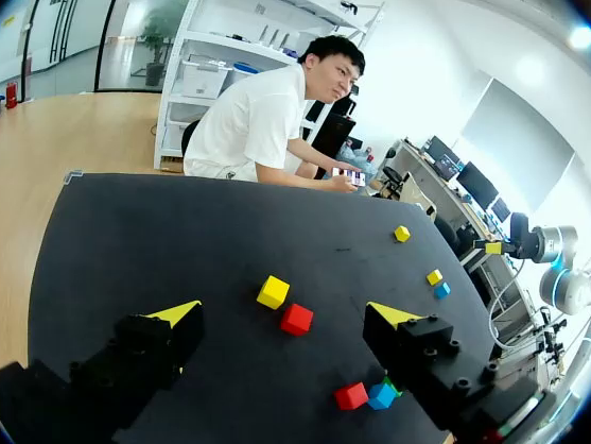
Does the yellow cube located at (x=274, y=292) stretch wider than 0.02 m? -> yes
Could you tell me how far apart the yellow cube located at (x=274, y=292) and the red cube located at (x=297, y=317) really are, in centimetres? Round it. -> Best guess: 4 cm.
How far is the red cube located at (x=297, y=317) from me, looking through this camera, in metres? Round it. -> 0.27 m.
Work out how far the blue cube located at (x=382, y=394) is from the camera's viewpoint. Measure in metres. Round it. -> I'd estimate 0.22 m.
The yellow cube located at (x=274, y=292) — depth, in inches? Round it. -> That's 11 in.
